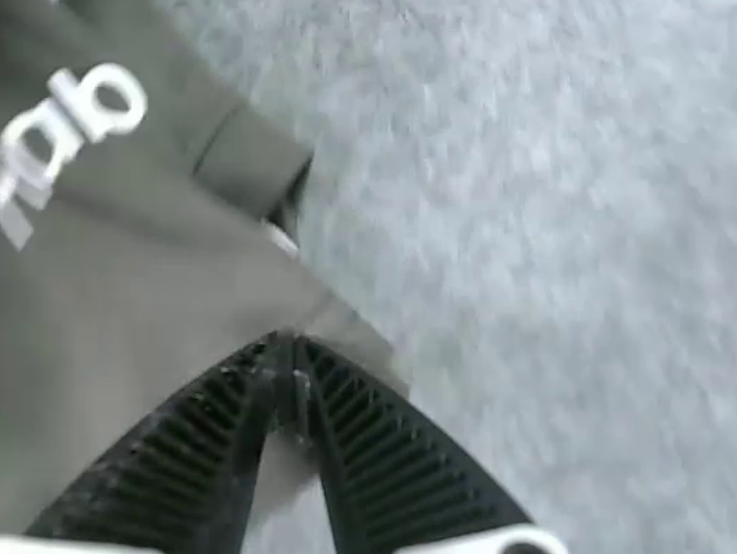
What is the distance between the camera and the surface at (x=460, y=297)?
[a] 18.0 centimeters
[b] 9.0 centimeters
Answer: a
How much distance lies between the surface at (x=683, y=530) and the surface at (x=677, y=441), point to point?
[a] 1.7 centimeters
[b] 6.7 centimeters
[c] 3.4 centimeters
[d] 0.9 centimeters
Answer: c
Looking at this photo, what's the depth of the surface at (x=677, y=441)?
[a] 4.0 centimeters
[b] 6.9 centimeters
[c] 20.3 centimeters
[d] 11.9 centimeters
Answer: c
